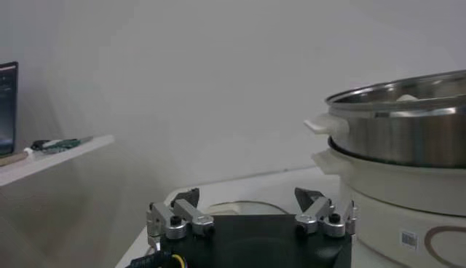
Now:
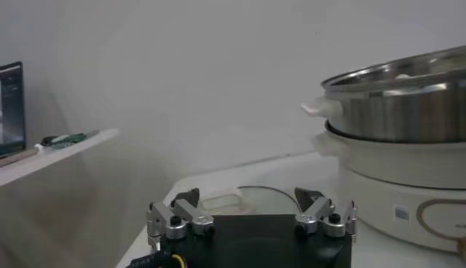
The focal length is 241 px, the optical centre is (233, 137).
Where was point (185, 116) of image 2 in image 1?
[183, 125]
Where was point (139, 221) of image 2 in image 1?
[133, 230]
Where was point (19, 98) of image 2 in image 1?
[12, 100]
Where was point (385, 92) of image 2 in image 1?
[392, 113]
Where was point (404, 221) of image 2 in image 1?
[411, 247]
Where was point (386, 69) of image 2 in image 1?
[390, 88]
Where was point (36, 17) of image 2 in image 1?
[36, 18]
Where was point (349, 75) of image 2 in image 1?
[353, 92]
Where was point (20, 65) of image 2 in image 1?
[15, 66]
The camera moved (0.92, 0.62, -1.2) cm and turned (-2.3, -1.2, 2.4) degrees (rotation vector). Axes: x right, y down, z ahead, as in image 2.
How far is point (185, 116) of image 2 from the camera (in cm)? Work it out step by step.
In image 1: (183, 125)
Lens distortion: small
Corrected for the turn = (183, 125) rotated by (2.3, 1.2, -2.4) degrees = (187, 117)
Shift in x = 187 - 185 = 2 px, too small to triangulate
Estimated depth ~ 73.6 cm
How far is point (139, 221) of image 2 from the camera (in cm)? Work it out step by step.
In image 1: (133, 230)
Lens distortion: small
Corrected for the turn = (133, 230) rotated by (2.3, 1.2, -2.4) degrees = (144, 222)
Shift in x = 144 - 139 = 5 px, too small to triangulate
Estimated depth ~ 85.5 cm
